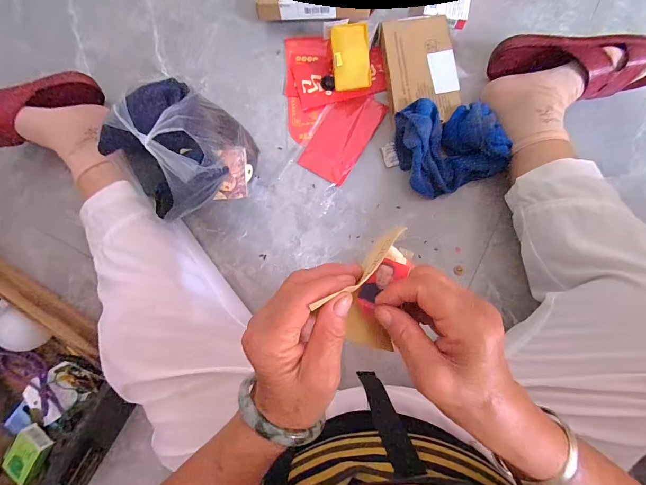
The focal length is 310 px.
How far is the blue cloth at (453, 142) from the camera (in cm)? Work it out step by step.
Opposite edges: (395, 148), (511, 148)
Actual size ≈ 18.7 cm
Size in the image = 511 − 395 = 116 px
Distance from the camera = focal length × actual size / size in the image = 310 × 18.7 / 116 = 50.0 cm
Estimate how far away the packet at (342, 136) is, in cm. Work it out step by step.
Opposite edges: (370, 97), (320, 177)
Actual size ≈ 16.5 cm
Size in the image = √((370 − 320)² + (177 − 97)²) = 94 px
Distance from the camera = focal length × actual size / size in the image = 310 × 16.5 / 94 = 54.4 cm
